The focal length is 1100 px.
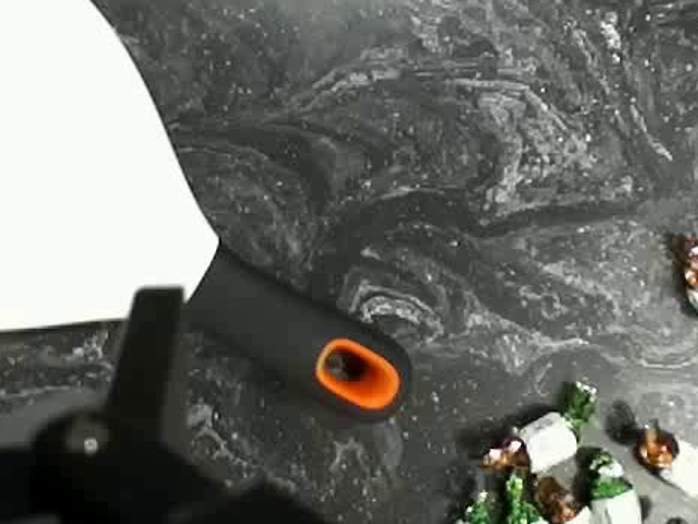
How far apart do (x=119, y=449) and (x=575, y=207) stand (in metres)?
0.388

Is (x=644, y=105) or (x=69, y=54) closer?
(x=69, y=54)

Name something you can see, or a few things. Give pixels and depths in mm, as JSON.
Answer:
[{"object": "brush", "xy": [9, 173], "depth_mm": 385}]

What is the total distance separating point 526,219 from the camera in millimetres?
473

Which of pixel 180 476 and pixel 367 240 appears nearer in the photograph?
pixel 180 476

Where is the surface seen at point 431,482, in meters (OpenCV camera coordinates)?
(0.034, 0.093, 0.477)

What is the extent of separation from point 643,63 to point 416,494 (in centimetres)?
20.8

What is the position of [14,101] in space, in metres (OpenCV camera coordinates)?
(-0.121, -0.058, 0.388)

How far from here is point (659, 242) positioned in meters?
0.491

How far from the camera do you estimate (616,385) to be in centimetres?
49.5

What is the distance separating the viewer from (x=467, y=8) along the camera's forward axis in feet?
1.489

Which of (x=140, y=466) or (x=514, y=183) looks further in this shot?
(x=514, y=183)

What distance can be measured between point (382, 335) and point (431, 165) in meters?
0.074

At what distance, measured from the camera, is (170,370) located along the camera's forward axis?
131 mm

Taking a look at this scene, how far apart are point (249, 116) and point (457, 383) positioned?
0.473 feet

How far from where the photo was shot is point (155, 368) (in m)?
0.131

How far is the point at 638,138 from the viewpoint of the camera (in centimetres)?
48.2

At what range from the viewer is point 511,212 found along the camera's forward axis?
1.545 ft
